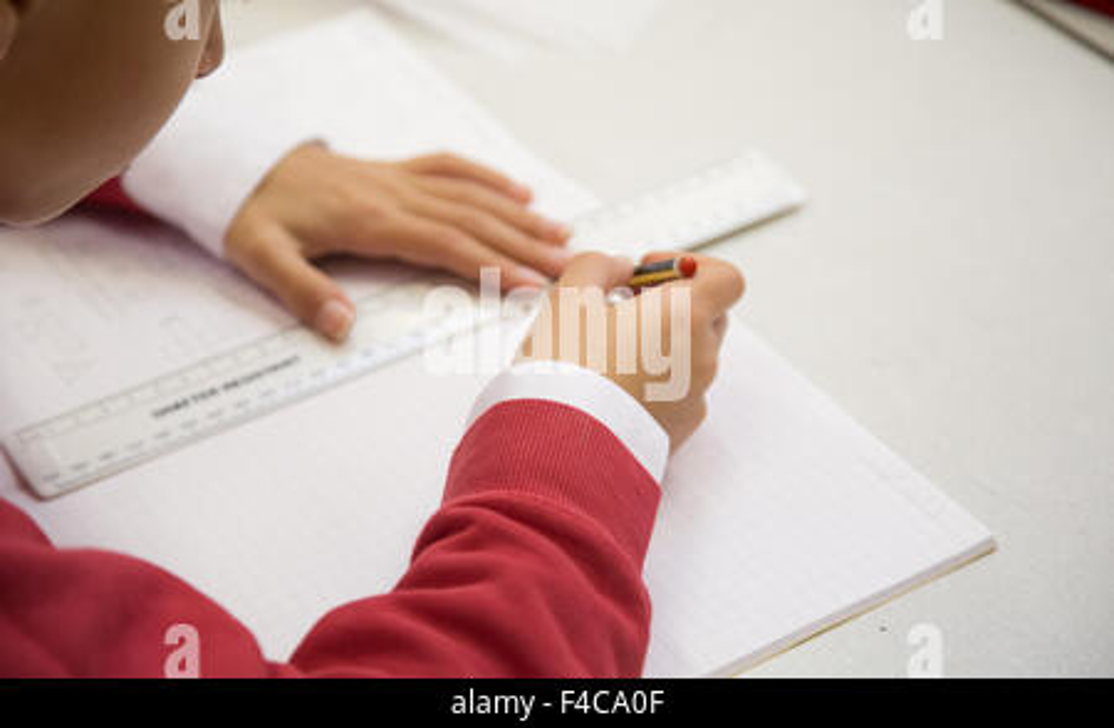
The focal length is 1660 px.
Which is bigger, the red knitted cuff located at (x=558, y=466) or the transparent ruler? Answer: The transparent ruler
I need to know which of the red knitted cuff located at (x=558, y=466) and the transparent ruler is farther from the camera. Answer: The transparent ruler
